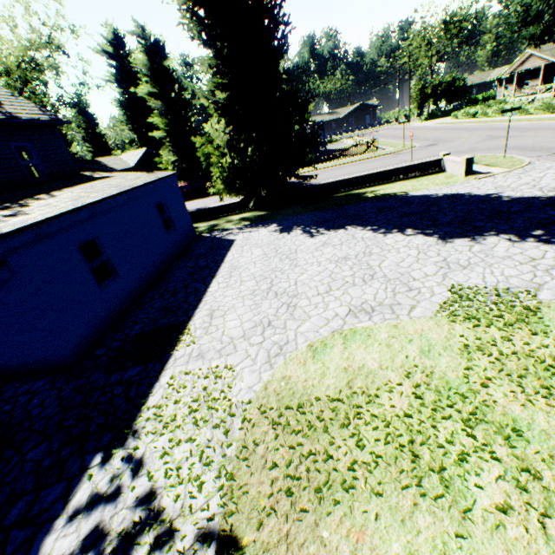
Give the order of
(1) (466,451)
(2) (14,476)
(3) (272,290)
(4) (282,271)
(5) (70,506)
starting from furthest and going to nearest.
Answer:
1. (4) (282,271)
2. (3) (272,290)
3. (2) (14,476)
4. (5) (70,506)
5. (1) (466,451)

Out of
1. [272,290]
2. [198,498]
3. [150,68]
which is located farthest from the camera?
[150,68]

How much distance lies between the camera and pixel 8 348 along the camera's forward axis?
696cm

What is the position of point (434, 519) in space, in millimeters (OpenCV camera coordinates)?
(1734, 2670, 3057)

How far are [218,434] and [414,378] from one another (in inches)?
133

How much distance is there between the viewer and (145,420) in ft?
16.6

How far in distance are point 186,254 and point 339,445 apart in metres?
11.2

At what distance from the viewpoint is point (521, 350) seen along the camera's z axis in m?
4.69

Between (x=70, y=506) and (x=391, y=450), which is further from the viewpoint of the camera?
(x=70, y=506)

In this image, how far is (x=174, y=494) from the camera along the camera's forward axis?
377 cm

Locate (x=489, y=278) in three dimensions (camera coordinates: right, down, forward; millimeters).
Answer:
(5035, 31, 6590)

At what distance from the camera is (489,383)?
4297 mm

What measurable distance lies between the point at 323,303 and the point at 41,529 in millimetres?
6224

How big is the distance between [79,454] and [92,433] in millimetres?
390

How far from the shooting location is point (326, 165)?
29.4m

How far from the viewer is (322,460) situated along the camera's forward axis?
151 inches

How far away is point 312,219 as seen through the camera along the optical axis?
13.8m

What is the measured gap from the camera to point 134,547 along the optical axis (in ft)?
11.2

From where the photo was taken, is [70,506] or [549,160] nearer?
[70,506]

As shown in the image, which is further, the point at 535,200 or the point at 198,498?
the point at 535,200

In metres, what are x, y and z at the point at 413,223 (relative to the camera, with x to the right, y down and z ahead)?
(5.18, -2.07, 10.59)

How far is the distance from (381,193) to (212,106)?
10037mm

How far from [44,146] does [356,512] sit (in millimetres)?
17738
